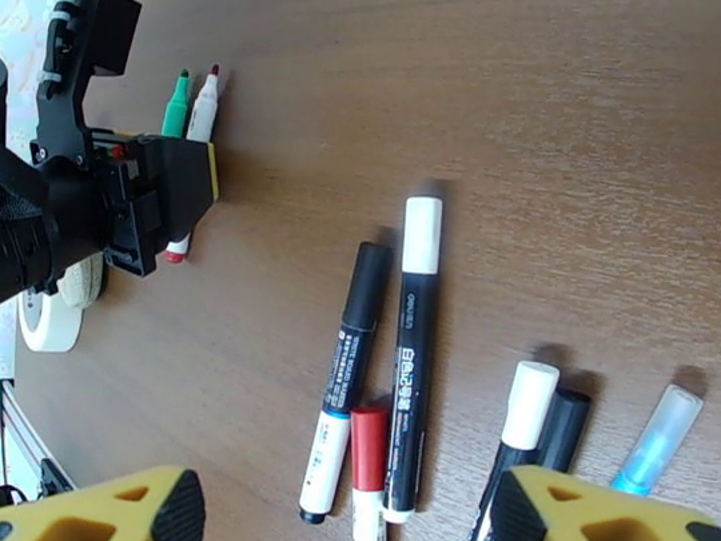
(1) Give the lateral move that would center the gripper on the white cap seen at column 536, row 378. Measure in cm. Positive means right.
Solution: +6.2
(2) Is the red cap seen at column 369, row 424 less than 8 cm away from the gripper tips or not?
Solution: No
(3) How far left or right of the fingertips is the white pen seen at column 206, row 102? Measure in cm. Count right as positive.
Solution: -10.3
(4) Side of the green pen seen at column 176, row 116 with respect to the end effector: left or right?
Solution: left
